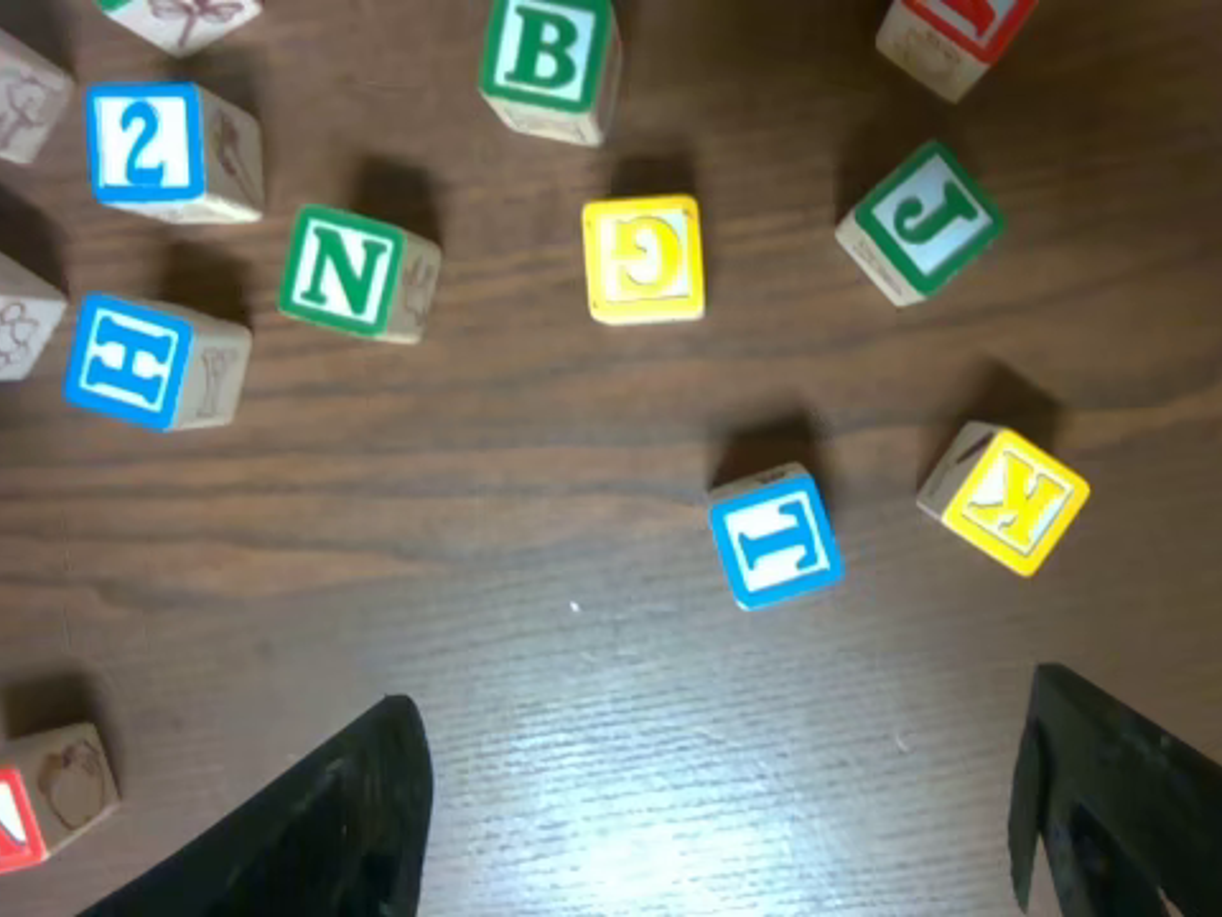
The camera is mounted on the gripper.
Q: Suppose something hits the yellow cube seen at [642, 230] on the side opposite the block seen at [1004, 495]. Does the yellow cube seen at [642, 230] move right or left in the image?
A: Right
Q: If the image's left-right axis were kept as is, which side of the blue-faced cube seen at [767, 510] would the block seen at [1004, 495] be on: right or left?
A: Right
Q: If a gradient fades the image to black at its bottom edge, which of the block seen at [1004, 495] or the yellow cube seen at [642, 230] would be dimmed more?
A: The block
